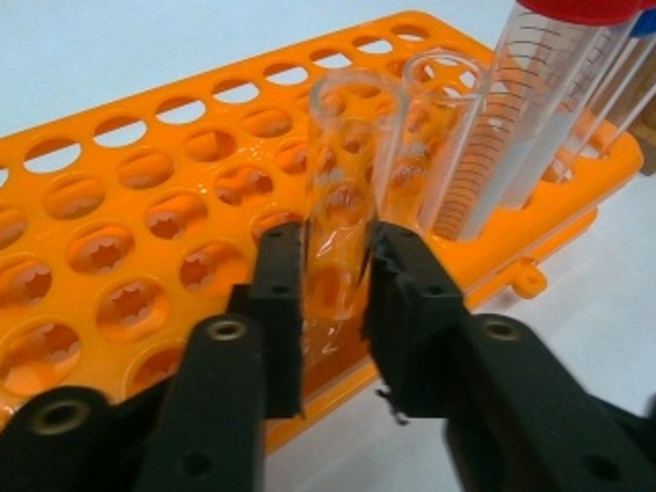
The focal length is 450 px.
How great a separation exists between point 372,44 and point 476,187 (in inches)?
4.71

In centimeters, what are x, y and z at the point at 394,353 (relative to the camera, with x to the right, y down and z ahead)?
(1.1, 1.9, 7.8)

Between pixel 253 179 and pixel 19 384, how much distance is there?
85mm

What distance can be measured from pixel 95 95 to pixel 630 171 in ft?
0.806

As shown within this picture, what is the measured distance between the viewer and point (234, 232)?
0.411ft

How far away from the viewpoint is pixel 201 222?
131 mm

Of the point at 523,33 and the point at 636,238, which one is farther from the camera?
the point at 636,238

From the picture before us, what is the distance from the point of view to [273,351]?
0.077m

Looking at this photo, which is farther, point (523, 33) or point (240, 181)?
point (240, 181)

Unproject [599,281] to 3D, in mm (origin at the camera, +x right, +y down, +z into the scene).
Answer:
(110, 15, 189)

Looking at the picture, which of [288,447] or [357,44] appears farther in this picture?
[357,44]

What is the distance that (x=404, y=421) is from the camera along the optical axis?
0.141m

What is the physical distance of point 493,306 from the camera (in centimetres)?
17.6

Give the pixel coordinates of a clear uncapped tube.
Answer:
(349, 175)

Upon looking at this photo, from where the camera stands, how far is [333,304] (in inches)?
3.74

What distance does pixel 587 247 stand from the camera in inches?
7.86

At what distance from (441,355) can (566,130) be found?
3.03 inches

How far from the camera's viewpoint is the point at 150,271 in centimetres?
11.4
